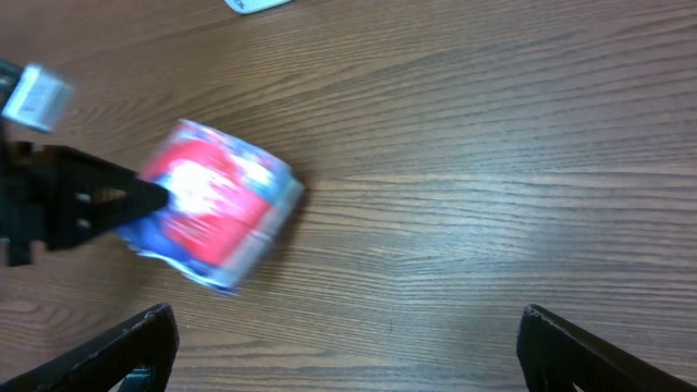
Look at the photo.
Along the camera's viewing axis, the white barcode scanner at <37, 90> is 23.3 cm out.
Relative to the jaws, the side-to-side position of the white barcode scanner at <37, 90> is 20.6 cm left.
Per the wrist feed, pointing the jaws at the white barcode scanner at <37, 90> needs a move up.
